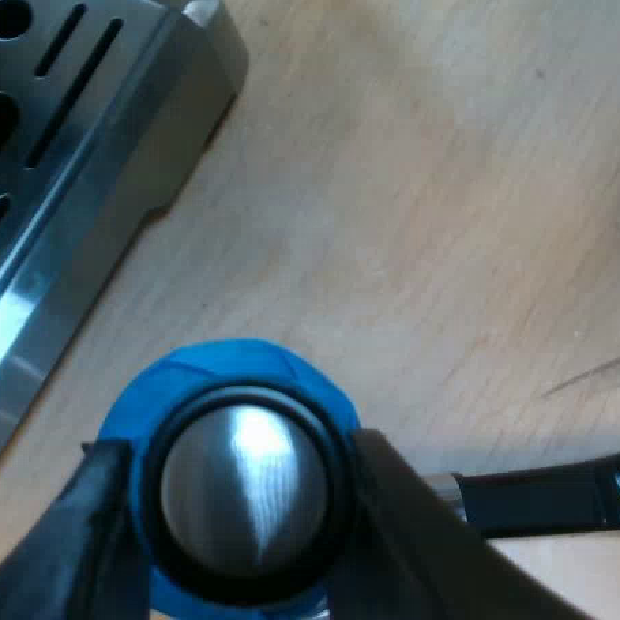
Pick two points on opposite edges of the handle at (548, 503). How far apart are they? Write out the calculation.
Physical span ≈ 2.0 cm
Opposite edges: (546, 469), (550, 533)
Apparent span = sqrt((550 - 546)^2 + (533 - 469)^2) = 64 px
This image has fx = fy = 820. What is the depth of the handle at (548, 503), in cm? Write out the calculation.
Depth = focal length * physical span / apparent span = 820 * 2.0 / 64 = 25.6 cm
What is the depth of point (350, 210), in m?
0.335
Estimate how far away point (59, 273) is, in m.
0.286
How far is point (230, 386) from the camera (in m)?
0.092
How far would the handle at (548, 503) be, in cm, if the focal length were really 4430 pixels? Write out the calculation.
Depth = focal length * physical span / apparent span = 4430 * 2.0 / 64 = 138.4 cm
